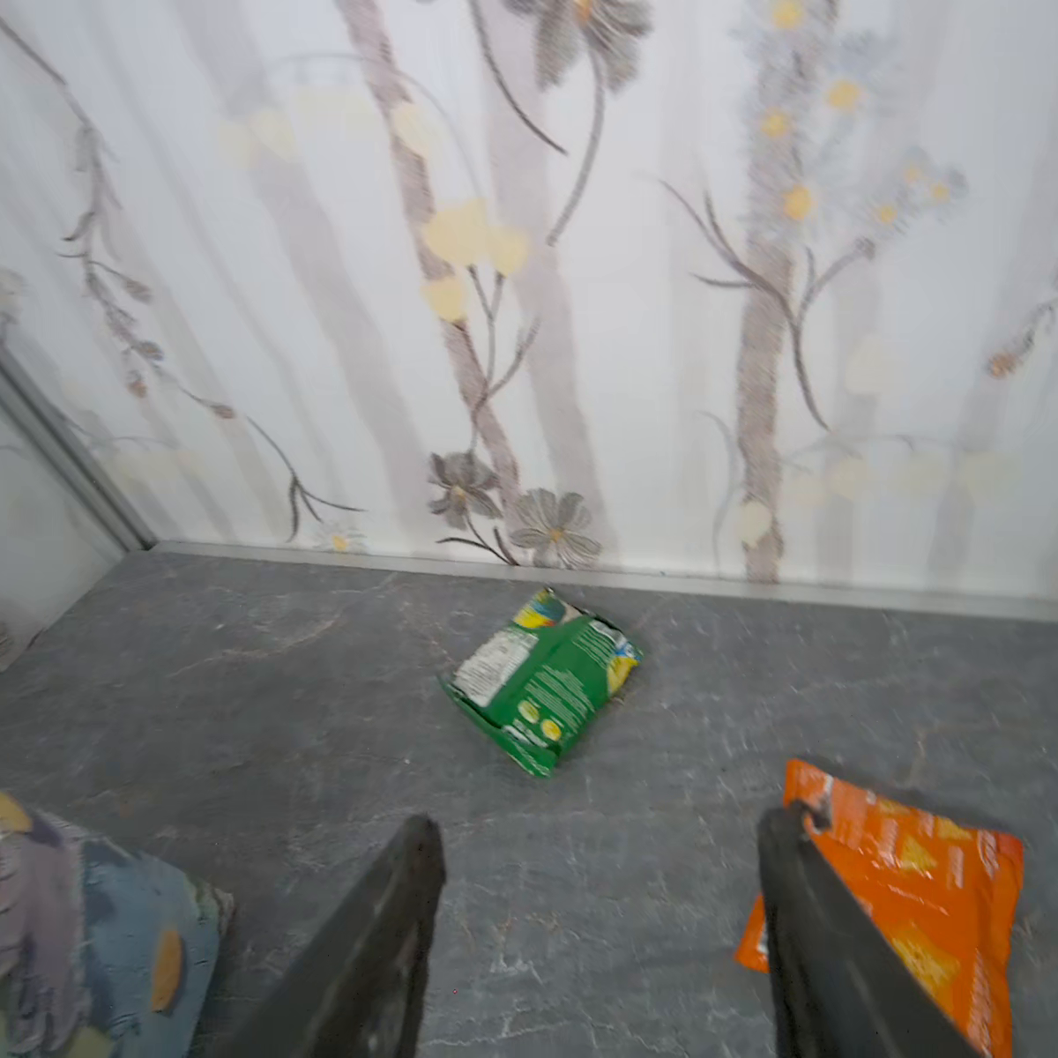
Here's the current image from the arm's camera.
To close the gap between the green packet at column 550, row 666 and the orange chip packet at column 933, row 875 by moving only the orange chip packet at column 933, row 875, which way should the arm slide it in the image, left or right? left
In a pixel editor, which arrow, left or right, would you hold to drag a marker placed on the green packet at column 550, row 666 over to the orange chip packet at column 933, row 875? right
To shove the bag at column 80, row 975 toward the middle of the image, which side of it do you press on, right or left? left
